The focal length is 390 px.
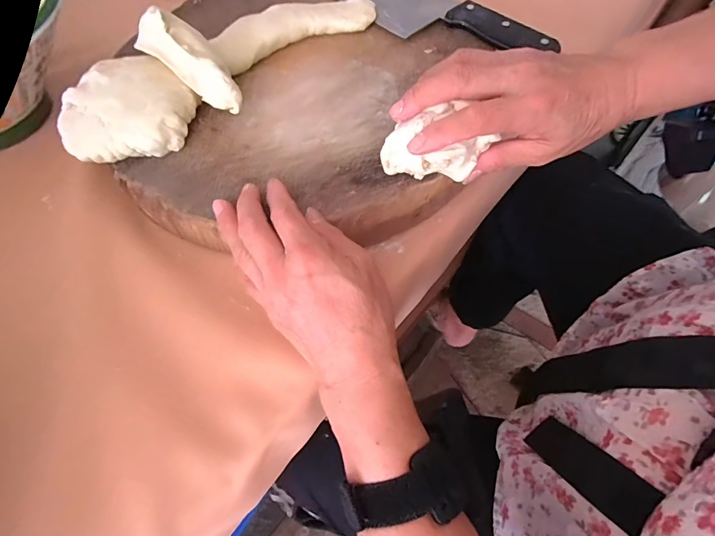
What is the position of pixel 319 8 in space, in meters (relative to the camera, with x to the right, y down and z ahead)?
(-0.036, -0.249, 0.375)

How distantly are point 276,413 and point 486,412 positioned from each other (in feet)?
2.555

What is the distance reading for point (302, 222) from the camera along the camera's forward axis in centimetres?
24.1

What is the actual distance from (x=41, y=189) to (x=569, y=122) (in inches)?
16.77

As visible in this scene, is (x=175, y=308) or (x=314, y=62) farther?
(x=314, y=62)

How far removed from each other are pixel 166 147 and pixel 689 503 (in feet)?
1.219

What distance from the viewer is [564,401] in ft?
0.999

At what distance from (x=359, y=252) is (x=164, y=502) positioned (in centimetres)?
18.3

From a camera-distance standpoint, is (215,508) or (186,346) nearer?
(215,508)

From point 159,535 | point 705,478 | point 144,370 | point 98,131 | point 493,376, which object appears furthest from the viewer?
point 493,376

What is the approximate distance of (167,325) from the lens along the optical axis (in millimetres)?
275

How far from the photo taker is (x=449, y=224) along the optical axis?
12.85 inches

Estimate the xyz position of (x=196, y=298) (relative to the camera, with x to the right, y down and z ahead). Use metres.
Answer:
(-0.117, 0.022, 0.286)

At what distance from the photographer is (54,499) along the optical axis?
227 mm

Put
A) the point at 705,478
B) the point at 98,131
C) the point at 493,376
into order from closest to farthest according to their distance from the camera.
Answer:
the point at 705,478
the point at 98,131
the point at 493,376

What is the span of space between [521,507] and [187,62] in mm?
415

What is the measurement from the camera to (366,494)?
20.4cm

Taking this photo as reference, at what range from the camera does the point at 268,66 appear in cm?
36.2

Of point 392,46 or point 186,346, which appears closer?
point 186,346

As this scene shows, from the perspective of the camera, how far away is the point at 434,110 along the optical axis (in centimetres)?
25.7

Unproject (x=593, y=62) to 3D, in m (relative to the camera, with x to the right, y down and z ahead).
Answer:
(0.150, -0.131, 0.250)

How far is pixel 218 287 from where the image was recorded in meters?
0.291

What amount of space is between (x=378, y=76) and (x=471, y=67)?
12.6cm
